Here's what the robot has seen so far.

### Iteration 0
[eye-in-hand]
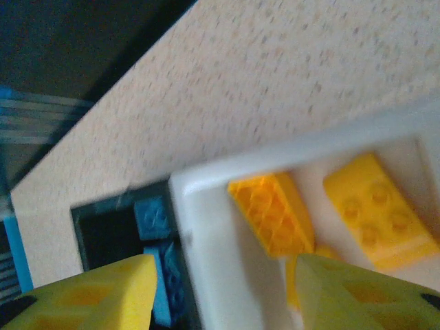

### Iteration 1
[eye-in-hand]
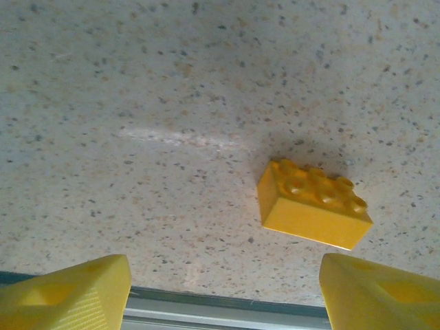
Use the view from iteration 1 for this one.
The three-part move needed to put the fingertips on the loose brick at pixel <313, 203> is 4 centimeters right, 1 centimeter up and 3 centimeters forward.
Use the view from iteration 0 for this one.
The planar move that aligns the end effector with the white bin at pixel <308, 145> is 3 centimeters right and 3 centimeters up.
